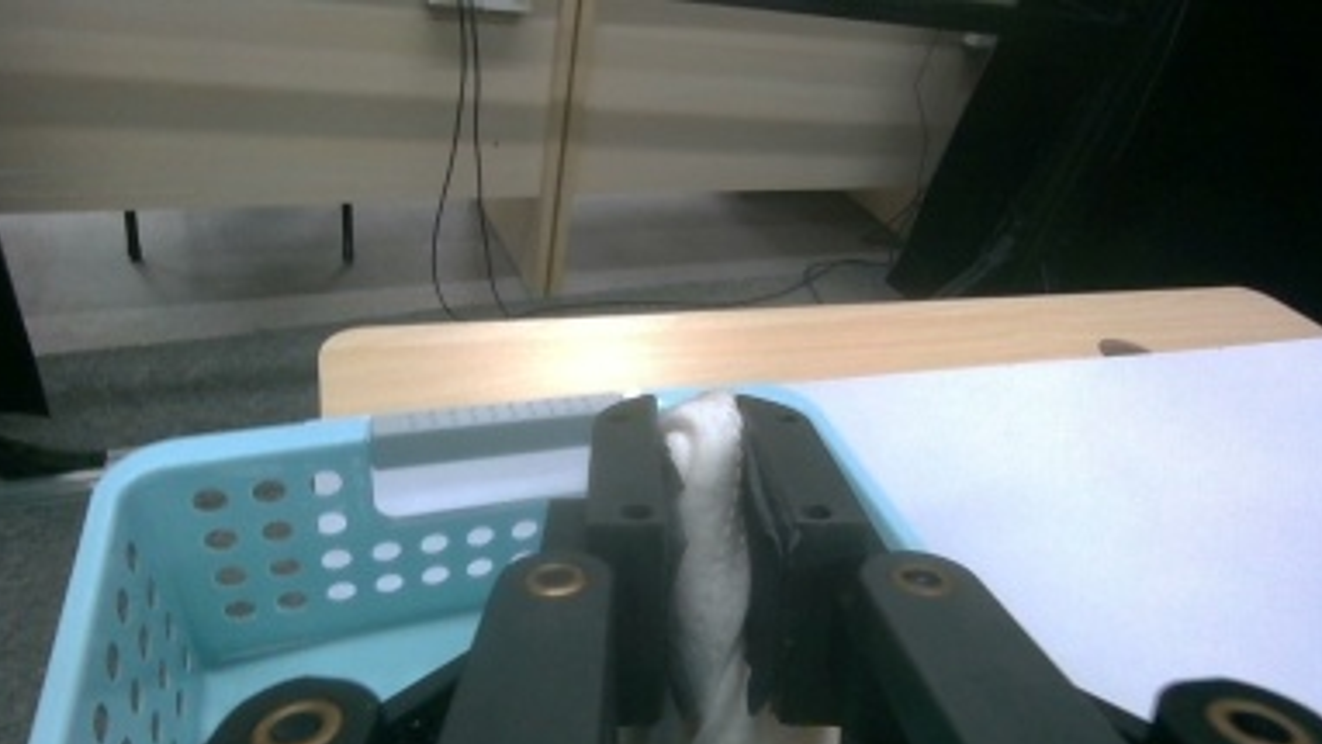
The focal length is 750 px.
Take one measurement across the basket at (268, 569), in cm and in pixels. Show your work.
Physical span ≈ 15.2 cm
Edges: (42, 692), (592, 398)
Span in the image = √((592 − 42)² + (692 − 398)²) = 624 px
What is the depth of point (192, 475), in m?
0.198
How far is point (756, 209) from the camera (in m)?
2.168
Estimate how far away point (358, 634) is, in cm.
25.3
